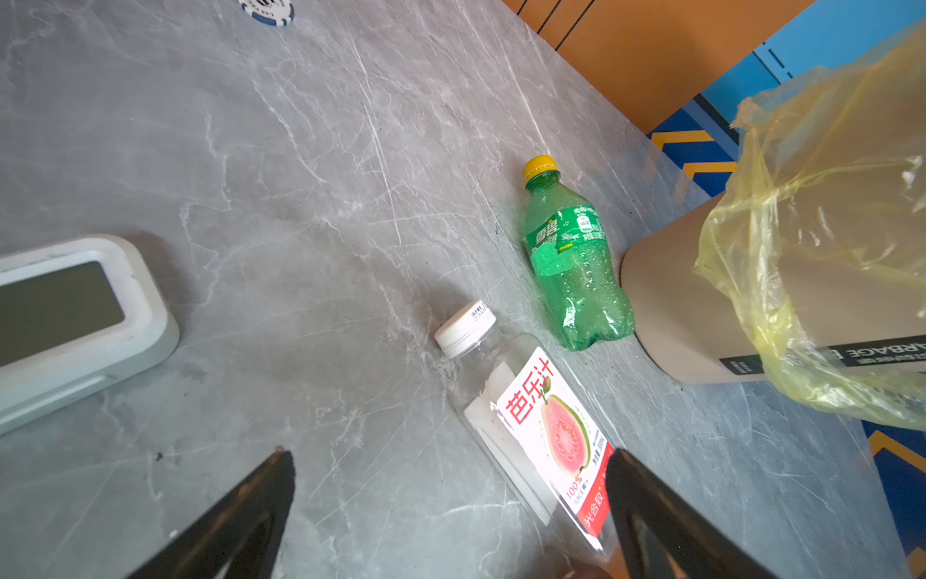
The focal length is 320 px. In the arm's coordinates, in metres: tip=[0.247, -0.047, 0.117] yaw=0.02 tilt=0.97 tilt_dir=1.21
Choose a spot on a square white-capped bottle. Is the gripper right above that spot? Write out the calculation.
Square white-capped bottle: at (531, 426)
Spot straight below the gripper: (355, 455)
Error right in the image ≈ 0.088 m
Error up in the image ≈ 0.013 m
Image right, in the arm's axes = (cos(yaw), sin(yaw)) = (cos(0.02), sin(0.02)) = (1.000, 0.020)
Image up, in the arm's axes = (-sin(yaw), cos(yaw)) = (-0.020, 1.000)
Move = error right × image right + error up × image up = 0.088 × (1.000, 0.020) + 0.013 × (-0.020, 1.000) = (0.088, 0.015) m
Target = tip + move = (0.247, -0.047) + (0.088, 0.015) = (0.335, -0.032) m
Distance to move = √(0.088² + 0.015²) = 0.089 m
Lined up (within 0.02 m)? 0.089 ≥ 0.02, so no
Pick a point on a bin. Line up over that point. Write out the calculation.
Bin: at (676, 310)
Spot straight below the gripper: (355, 455)
Error right in the image ≈ 0.265 m
Error up in the image ≈ 0.105 m
Image right, in the arm's axes = (cos(yaw), sin(yaw)) = (cos(0.02), sin(0.02)) = (1.000, 0.020)
Image up, in the arm's axes = (-sin(yaw), cos(yaw)) = (-0.020, 1.000)
Move = error right × image right + error up × image up = 0.265 × (1.000, 0.020) + 0.105 × (-0.020, 1.000) = (0.263, 0.110) m
Target = tip + move = (0.247, -0.047) + (0.263, 0.110) = (0.510, 0.063) m
Distance to move = √(0.263² + 0.110²) = 0.285 m
Lined up already (within 0.02 m)? 0.285 ≥ 0.02, so no
